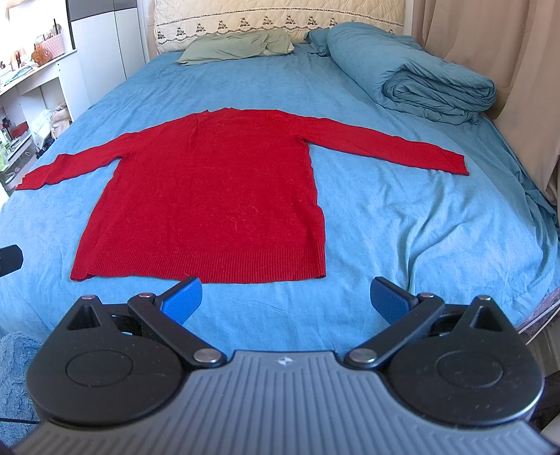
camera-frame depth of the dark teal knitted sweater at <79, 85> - not found
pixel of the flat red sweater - <209, 196>
